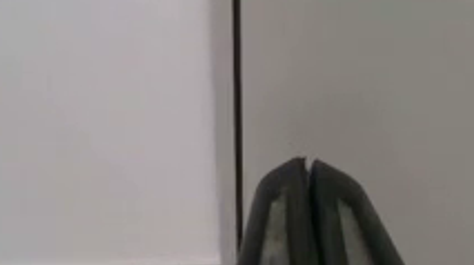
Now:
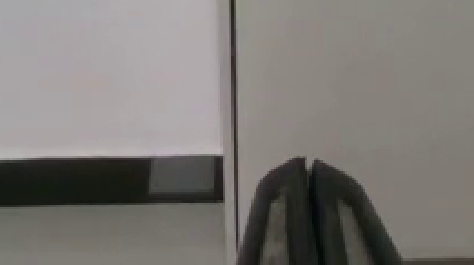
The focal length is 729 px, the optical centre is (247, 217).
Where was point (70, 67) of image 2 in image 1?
[30, 175]
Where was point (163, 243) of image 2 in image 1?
out of view
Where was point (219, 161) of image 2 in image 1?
out of view
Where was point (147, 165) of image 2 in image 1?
out of view
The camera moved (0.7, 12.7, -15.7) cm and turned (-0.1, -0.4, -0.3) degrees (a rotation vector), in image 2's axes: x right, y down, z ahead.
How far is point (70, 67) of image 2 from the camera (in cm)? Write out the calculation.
Same point in image 1: (30, 175)
Lens distortion: small
Without the rotation = (30, 175) rotated by (0.1, 0.4, 0.3) degrees = (36, 173)
Disparity in y = 173 − 67 = 106 px
Pixels from centre = 173 − 217 = -44 px
Depth = (focal length × move down − pixels from centre × move ahead) ÷ disparity = (729 × 12.7 − (-44) × (-15.7)) ÷ 106 = (9258.3 − 690.8) ÷ 106 = 8567.5 ÷ 106 = 80.8 cm
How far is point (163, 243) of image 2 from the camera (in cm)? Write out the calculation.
Same point in image 1: out of view, so can't triangulate
Depth by eye ≈ 86.7 cm
